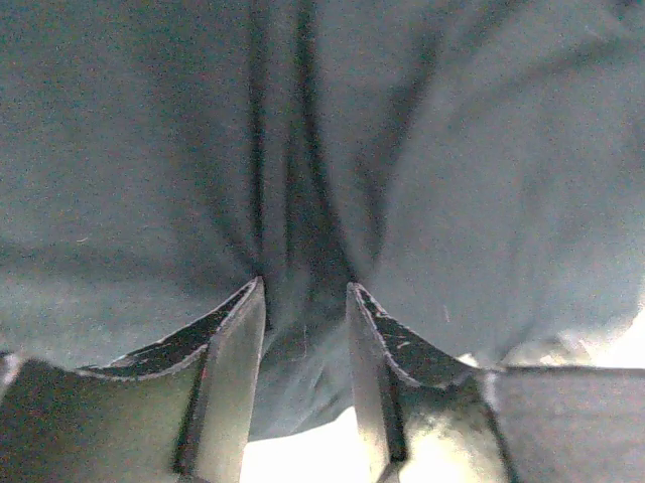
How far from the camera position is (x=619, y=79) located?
0.151 meters

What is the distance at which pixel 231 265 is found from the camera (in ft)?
0.490

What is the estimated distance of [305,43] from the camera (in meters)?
0.117

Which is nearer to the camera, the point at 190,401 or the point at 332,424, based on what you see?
the point at 190,401

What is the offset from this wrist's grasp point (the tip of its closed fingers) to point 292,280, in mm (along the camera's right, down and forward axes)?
(-6, -3, 11)

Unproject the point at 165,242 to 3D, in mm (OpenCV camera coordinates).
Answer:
(-54, -1, 138)

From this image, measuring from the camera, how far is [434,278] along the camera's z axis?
0.620 feet

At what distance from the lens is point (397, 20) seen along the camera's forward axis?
0.120 meters

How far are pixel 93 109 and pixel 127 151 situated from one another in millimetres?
15

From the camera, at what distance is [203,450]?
74mm

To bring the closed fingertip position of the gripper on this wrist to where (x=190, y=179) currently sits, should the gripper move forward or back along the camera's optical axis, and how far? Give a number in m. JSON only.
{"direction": "back", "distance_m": 0.020}

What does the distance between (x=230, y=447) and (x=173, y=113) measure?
0.308ft

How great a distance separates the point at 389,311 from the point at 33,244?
0.479 feet

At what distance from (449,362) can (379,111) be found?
0.091m

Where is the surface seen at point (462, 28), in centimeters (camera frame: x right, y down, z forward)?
(4.5, -6.9, 12.5)

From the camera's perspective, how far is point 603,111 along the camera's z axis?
159 mm

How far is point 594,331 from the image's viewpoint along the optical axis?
26.6 centimetres

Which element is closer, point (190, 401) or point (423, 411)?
point (423, 411)

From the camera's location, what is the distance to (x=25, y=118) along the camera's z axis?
105 millimetres

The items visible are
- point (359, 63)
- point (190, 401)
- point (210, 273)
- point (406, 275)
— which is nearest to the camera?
point (190, 401)

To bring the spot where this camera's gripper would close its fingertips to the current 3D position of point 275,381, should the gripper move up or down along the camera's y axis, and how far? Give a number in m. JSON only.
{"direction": "down", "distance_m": 0.050}

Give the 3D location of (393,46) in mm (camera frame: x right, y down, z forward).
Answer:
(23, -63, 125)

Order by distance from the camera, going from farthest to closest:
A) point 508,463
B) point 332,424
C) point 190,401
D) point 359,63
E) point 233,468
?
point 332,424, point 359,63, point 233,468, point 190,401, point 508,463

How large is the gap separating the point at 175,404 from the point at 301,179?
95 millimetres

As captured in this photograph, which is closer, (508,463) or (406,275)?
(508,463)

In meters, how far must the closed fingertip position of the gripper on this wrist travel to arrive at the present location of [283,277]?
0.013

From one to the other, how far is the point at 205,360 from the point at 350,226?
91mm
